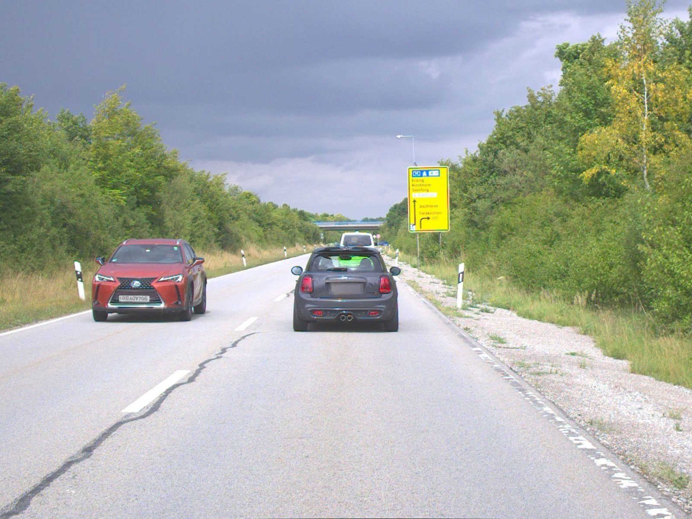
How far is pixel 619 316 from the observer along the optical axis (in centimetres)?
2900

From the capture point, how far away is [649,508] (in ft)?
27.2

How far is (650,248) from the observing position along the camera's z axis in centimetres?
2798

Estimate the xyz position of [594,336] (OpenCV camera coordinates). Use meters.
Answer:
(4.25, 1.31, 25.30)

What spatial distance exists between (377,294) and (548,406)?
10190mm

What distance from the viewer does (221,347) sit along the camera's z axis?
1998cm

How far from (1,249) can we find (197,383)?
26832 millimetres

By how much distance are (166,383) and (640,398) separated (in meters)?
4.86

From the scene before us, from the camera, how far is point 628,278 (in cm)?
3051

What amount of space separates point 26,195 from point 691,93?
20.6 m

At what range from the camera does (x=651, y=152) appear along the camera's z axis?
37.0 meters

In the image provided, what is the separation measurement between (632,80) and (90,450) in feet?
94.2

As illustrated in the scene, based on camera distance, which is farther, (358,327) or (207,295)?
(207,295)

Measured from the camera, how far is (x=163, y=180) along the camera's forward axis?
234 feet

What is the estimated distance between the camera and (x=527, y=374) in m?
16.2

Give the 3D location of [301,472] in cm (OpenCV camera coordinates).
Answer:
(-29, 136, 957)

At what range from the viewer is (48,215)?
1913 inches

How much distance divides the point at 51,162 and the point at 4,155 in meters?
4.28

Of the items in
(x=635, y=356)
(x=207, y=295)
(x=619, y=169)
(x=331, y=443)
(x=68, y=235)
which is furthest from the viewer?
(x=68, y=235)

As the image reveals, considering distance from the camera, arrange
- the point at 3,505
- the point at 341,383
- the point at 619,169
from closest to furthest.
the point at 3,505 → the point at 341,383 → the point at 619,169

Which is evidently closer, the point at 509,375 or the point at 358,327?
the point at 509,375

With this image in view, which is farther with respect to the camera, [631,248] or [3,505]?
[631,248]

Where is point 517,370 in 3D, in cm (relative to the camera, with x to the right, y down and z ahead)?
(194, 124, 1672)
